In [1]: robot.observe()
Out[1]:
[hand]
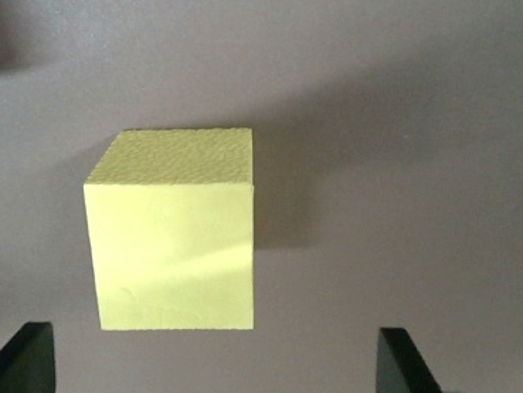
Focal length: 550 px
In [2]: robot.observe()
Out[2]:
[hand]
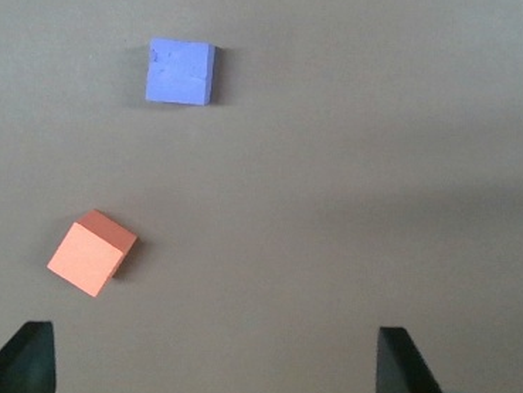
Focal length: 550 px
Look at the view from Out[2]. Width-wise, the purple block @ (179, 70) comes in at 2.7 inches.
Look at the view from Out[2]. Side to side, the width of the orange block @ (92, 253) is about 2.5 inches.
